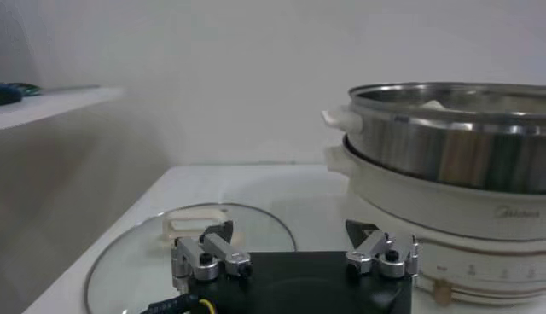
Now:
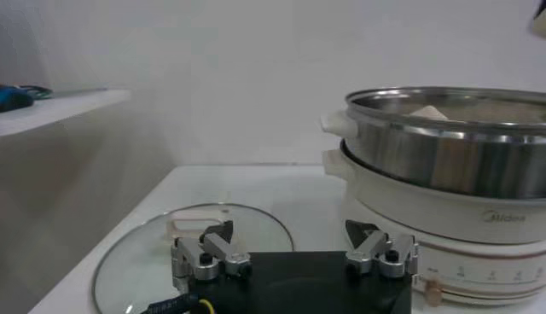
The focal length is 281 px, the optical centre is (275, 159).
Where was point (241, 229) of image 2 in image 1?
[241, 228]
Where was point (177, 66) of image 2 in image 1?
[172, 63]
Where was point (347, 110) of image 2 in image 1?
[351, 104]
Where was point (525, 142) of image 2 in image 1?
[538, 134]
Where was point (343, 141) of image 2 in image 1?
[346, 137]
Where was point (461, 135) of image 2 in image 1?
[471, 126]
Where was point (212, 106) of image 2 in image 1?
[209, 104]
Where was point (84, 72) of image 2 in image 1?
[77, 69]
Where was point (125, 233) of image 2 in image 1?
[120, 234]
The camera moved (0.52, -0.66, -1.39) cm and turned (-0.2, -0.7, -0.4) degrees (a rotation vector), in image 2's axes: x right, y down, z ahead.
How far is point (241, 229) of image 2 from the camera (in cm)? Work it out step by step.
Match in image 1: (241, 228)
Lens distortion: small
With the camera's turn undone = (241, 228) rotated by (0.2, 0.7, 0.4) degrees = (244, 227)
Shift in x = 244 − 241 = 3 px, too small to triangulate
Estimated depth ≈ 48.3 cm
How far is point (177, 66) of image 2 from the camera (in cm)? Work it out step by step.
Match in image 1: (172, 63)
Lens distortion: small
With the camera's turn undone = (172, 63) rotated by (0.2, 0.7, 0.4) degrees = (176, 62)
Shift in y = 62 − 66 = -4 px, too small to triangulate
Estimated depth ≈ 68.1 cm
